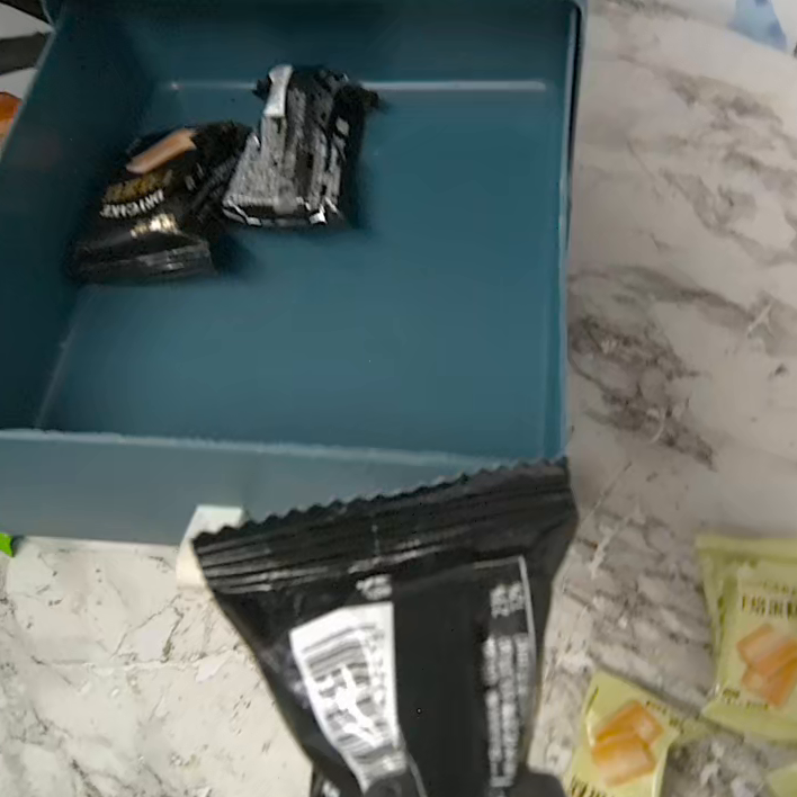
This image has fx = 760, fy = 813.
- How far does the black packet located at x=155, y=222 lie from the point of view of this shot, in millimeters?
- 265 millimeters
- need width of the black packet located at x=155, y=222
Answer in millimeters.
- 46 millimeters
